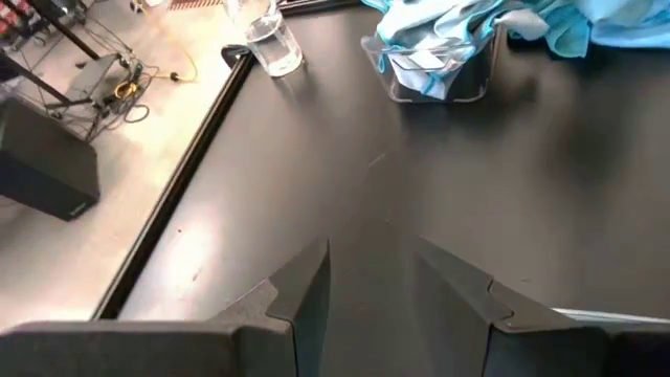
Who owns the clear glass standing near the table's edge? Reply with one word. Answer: Unknown
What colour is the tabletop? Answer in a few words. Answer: Very dark grey or black
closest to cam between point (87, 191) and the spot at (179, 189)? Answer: The nearer one is the spot at (179, 189).
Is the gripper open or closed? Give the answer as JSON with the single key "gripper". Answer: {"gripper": "open"}
